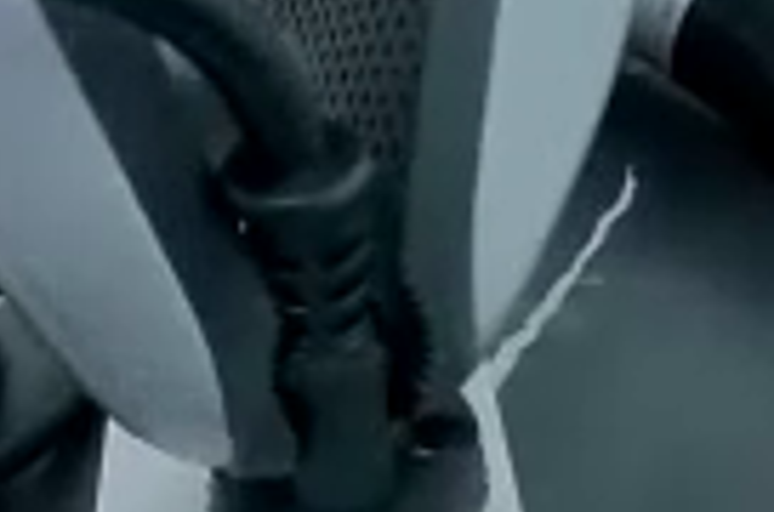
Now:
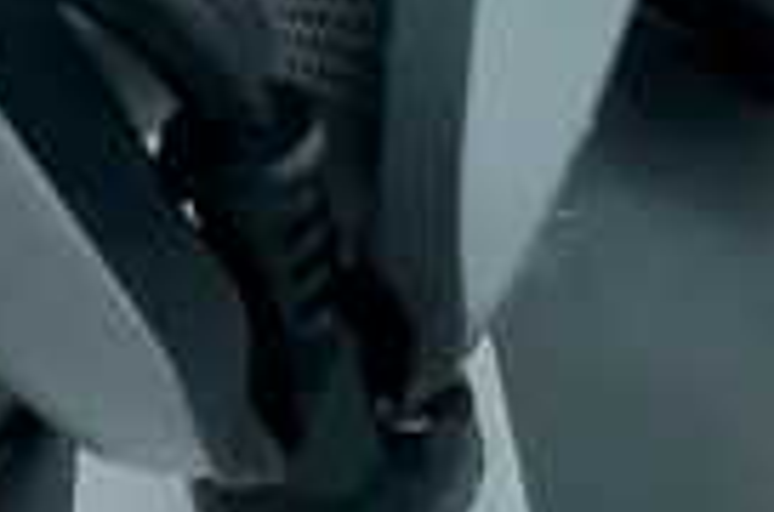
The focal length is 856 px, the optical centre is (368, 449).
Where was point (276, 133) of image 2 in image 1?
[325, 165]
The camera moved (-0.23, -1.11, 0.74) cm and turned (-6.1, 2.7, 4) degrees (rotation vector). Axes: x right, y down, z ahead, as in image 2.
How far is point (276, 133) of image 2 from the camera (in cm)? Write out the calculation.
Same point in image 1: (325, 165)
Lens distortion: too large to triangulate
Depth by eye ≈ 6.6 cm
